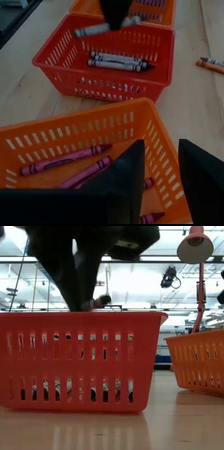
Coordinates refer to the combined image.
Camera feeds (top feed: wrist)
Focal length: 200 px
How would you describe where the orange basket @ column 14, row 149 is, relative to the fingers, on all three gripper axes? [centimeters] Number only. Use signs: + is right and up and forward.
(-12.6, -4.0, +6.4)
